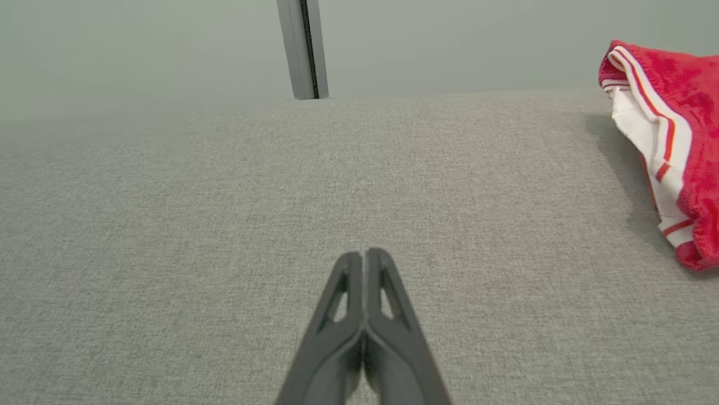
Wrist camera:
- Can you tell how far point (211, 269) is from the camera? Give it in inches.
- 9.2 in.
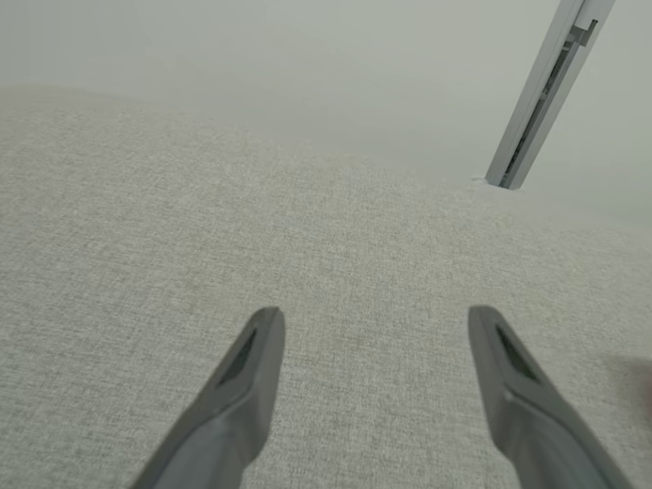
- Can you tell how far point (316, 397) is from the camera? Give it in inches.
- 7.3 in.
